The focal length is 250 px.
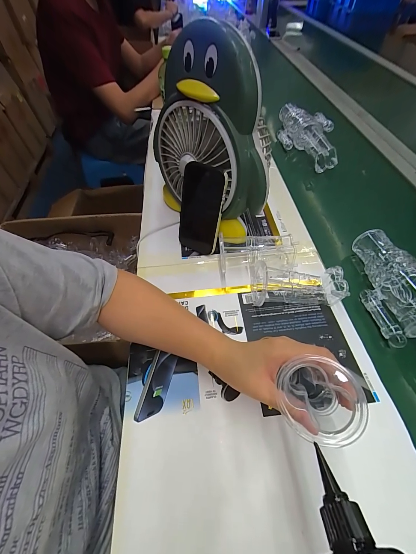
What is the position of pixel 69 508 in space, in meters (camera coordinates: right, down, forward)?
(-0.148, 0.249, 0.265)

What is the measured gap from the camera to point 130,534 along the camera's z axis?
0.826 ft

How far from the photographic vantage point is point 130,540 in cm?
24.9

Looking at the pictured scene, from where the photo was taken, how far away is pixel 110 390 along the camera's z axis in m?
0.431

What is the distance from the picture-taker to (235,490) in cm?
26.6

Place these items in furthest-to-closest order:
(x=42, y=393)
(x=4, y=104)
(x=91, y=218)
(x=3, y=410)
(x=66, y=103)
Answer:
(x=4, y=104) → (x=66, y=103) → (x=91, y=218) → (x=42, y=393) → (x=3, y=410)

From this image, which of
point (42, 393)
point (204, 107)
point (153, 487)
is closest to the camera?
point (42, 393)

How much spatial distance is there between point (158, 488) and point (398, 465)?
0.892 feet

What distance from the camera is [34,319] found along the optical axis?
262 mm

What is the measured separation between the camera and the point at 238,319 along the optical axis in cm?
38.7

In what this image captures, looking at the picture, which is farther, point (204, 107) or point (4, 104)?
point (4, 104)

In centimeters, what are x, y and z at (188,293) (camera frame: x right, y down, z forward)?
(-3.3, 2.8, 41.3)

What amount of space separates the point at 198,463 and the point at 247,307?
0.214 m

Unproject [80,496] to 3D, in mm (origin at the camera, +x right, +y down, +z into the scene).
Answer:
(-148, 256, 287)

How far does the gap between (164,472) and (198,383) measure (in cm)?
10.1

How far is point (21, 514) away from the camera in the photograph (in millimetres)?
200

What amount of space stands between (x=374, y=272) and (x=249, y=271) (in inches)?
7.93

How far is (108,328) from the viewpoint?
0.350 metres

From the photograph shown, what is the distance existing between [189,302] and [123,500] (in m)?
0.251

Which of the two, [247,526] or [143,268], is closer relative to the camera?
[247,526]

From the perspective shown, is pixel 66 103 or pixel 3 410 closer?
pixel 3 410

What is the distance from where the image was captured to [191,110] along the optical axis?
365mm

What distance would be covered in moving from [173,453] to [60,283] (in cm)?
23.7
